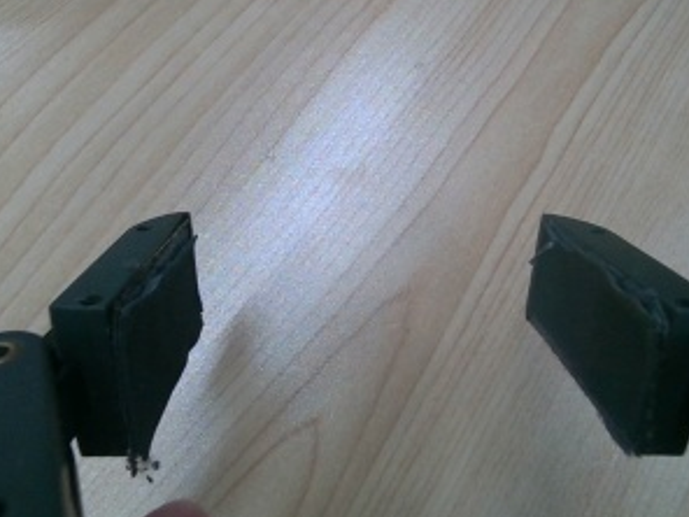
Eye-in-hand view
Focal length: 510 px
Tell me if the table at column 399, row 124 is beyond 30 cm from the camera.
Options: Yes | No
No

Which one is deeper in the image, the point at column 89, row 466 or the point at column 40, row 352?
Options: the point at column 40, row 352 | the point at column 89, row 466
the point at column 89, row 466

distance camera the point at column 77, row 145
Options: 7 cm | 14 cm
14 cm

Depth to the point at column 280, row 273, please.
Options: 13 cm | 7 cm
13 cm

